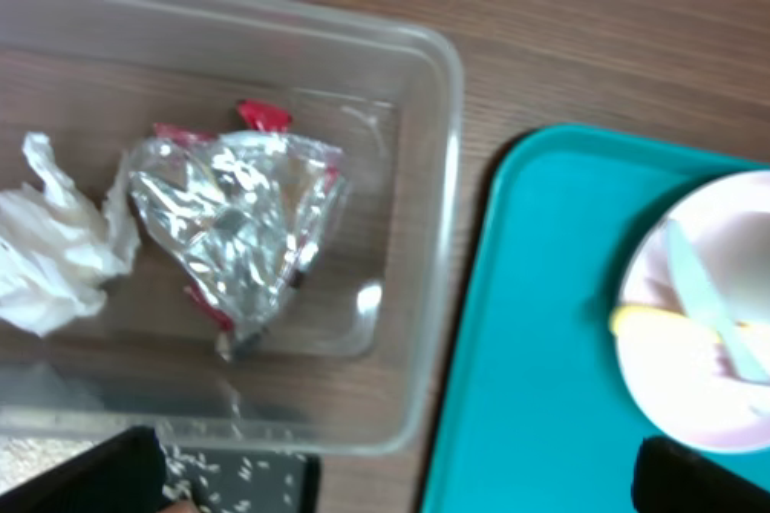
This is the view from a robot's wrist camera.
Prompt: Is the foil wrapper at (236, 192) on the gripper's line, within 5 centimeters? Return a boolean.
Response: false

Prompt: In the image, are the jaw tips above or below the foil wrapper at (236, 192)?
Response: below

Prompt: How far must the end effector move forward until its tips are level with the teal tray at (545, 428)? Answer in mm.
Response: 187 millimeters

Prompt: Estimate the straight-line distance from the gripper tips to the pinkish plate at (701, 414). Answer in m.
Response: 0.331 meters

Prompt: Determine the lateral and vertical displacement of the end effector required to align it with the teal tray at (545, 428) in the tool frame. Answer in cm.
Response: 10.0 centimeters right / 16.9 centimeters down

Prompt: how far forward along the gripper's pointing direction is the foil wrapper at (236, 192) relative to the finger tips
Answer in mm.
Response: 161 millimeters

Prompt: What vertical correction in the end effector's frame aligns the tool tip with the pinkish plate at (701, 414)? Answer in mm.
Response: 165 millimeters down

